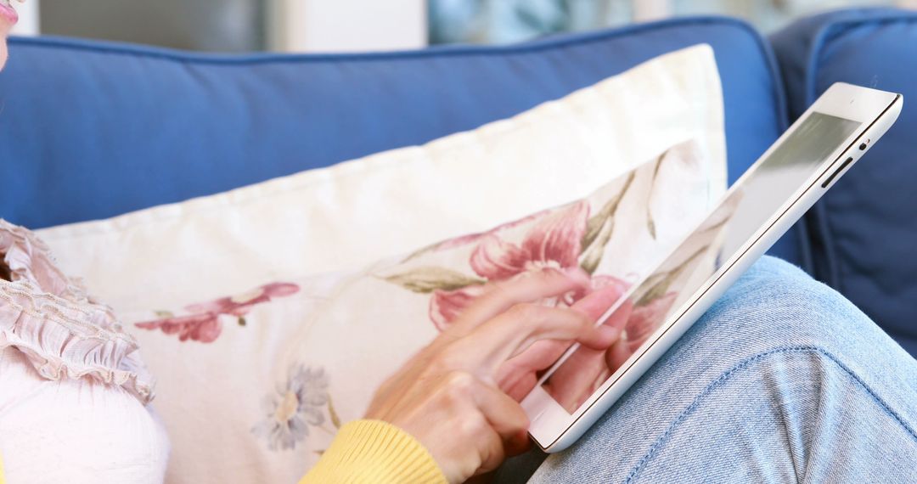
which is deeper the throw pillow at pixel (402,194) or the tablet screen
throw pillow
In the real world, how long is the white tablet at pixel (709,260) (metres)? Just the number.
0.225
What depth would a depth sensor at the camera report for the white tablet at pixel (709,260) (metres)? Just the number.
0.656
